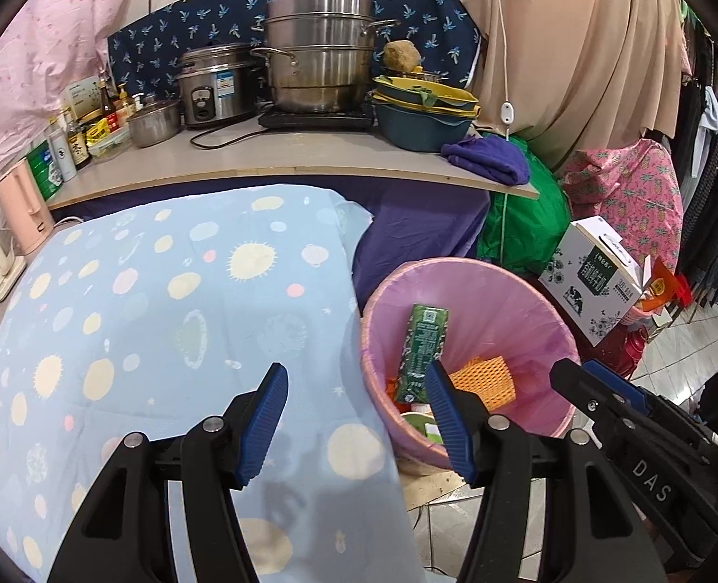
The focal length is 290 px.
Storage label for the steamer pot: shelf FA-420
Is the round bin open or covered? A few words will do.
Open, with no lid on
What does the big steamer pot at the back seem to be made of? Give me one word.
Metal
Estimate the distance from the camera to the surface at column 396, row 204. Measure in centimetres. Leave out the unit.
65
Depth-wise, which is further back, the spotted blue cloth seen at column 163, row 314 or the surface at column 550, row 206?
surface at column 550, row 206
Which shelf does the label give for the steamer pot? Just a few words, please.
Shelf FA-420
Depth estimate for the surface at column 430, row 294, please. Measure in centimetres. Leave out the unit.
36
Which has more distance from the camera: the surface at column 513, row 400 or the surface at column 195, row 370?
surface at column 513, row 400
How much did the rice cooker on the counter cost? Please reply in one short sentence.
I can't tell its price from the photo.
